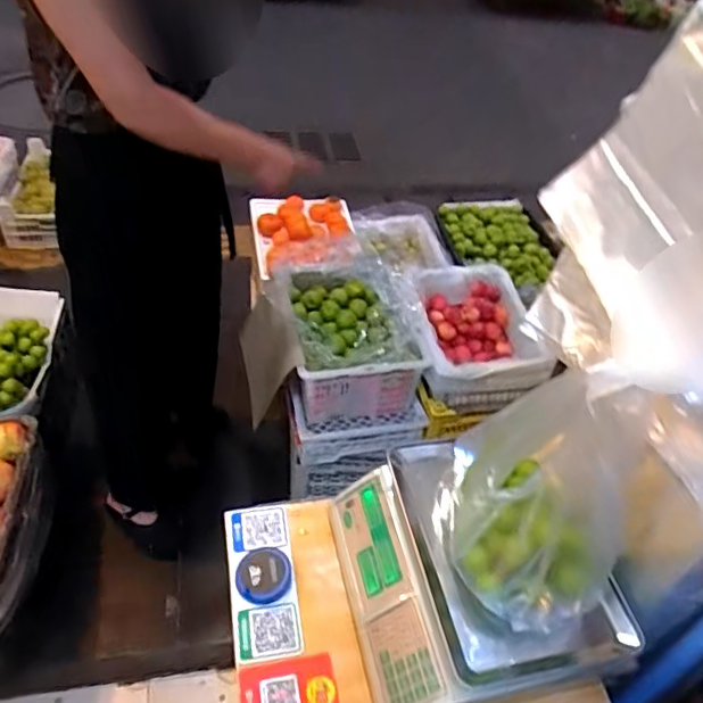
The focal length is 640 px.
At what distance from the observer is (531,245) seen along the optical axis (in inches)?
77.47

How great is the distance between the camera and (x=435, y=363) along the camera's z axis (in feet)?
4.425

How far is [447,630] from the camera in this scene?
2.617ft

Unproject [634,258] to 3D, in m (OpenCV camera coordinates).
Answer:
(0.280, -0.092, 0.630)

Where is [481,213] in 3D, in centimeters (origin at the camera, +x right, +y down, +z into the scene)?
(42.3, -44.9, 206.3)

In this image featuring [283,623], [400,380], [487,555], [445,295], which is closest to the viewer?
[487,555]

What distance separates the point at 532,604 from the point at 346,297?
90.9 centimetres

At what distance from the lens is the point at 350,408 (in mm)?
1407

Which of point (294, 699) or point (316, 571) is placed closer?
point (294, 699)

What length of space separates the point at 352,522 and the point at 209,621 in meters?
0.719

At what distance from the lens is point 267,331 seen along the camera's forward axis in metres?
1.313

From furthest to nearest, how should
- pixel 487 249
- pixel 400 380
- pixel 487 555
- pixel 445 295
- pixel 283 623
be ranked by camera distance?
pixel 487 249 → pixel 445 295 → pixel 400 380 → pixel 283 623 → pixel 487 555

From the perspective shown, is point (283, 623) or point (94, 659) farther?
point (94, 659)

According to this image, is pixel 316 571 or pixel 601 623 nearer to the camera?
pixel 601 623

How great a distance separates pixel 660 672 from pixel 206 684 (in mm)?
996

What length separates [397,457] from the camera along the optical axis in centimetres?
91.0

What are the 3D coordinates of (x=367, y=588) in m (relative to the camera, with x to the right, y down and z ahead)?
(0.022, 0.322, 0.864)

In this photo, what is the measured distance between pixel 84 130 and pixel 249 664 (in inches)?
34.65

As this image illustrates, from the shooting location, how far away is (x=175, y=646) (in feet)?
4.703

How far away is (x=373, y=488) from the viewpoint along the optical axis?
3.080ft

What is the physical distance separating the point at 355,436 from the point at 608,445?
906 mm

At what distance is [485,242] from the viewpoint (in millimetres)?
2015

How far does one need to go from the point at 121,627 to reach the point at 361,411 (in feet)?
2.385
